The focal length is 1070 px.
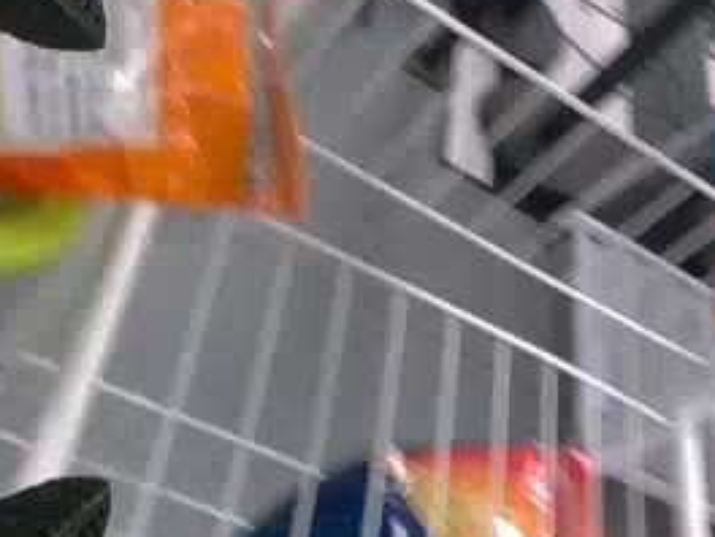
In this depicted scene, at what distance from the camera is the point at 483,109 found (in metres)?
2.212

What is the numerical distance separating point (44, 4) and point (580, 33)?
102.06 inches

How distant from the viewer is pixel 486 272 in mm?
1981

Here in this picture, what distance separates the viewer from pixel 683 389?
45.6 centimetres

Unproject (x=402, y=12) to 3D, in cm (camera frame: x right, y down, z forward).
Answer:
(9.8, -54.5, 227.0)

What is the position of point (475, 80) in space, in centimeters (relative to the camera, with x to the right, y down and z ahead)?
(25.2, -40.1, 225.4)

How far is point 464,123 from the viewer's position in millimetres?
2157

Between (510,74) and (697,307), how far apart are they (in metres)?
0.655

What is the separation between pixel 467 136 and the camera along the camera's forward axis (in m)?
2.141

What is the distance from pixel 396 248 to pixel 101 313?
1572 millimetres

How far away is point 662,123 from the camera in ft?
8.672

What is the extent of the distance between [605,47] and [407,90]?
0.761 metres

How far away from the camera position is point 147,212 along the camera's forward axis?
360 millimetres

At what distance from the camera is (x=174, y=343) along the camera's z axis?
155.1cm

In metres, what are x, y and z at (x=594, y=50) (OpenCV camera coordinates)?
(0.593, -0.547, 2.615)

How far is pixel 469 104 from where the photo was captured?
7.214 ft
